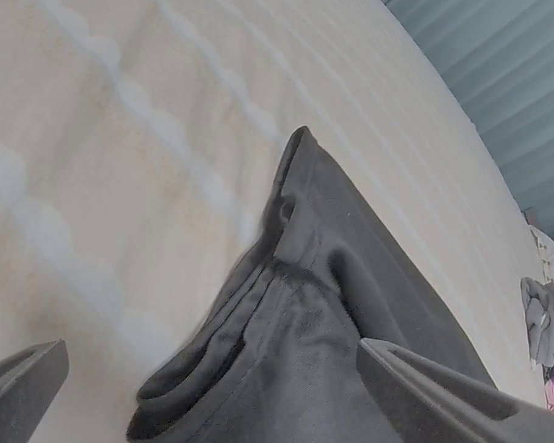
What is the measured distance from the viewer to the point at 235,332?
0.133 m

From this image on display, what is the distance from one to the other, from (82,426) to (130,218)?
81mm

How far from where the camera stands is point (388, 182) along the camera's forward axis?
0.311 metres

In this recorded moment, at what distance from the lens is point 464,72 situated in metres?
1.306

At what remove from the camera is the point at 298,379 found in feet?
0.457

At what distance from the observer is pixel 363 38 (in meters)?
0.505

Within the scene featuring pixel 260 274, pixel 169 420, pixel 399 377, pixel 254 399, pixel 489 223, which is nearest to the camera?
pixel 399 377

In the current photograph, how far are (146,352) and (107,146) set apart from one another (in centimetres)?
8.9

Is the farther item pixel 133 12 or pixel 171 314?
pixel 133 12

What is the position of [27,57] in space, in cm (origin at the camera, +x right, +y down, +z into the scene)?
(-11.3, -7.6, 10.5)

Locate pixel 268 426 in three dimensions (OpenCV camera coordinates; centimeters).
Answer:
(-0.1, 8.5, 12.0)

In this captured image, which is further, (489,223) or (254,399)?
(489,223)

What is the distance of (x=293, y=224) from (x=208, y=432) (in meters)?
0.107

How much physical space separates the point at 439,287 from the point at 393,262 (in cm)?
10.9

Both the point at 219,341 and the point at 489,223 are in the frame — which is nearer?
the point at 219,341

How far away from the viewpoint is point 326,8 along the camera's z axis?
442 millimetres

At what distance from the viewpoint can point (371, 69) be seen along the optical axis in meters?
0.436

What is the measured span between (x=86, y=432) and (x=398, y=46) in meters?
0.897

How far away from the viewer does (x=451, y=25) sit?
120.8cm

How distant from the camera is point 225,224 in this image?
0.155 m

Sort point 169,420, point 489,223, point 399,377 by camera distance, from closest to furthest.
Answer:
point 399,377 < point 169,420 < point 489,223

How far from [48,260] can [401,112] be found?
1.550 ft

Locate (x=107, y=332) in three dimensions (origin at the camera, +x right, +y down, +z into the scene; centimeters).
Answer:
(-5.9, 4.1, 10.0)
